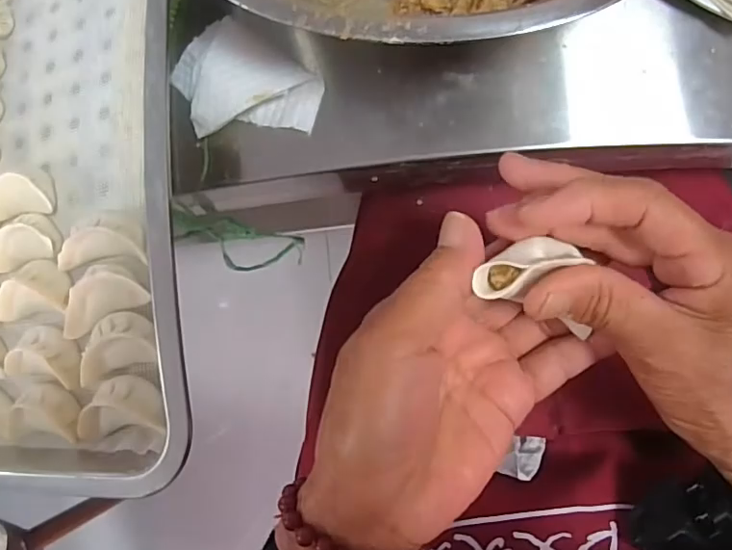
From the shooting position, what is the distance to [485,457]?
223mm

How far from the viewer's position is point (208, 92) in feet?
0.999

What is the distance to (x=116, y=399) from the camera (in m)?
0.286

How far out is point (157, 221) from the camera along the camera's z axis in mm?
264

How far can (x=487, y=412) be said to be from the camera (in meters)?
0.234

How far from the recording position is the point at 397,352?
0.664 feet

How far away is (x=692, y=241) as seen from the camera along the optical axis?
18.3 cm

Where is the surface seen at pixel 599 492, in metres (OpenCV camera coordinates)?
(0.113, 0.104, 0.257)

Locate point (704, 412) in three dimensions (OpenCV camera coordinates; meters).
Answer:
(0.130, 0.050, 0.195)

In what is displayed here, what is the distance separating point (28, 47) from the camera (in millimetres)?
341

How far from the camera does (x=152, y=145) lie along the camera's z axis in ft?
0.877
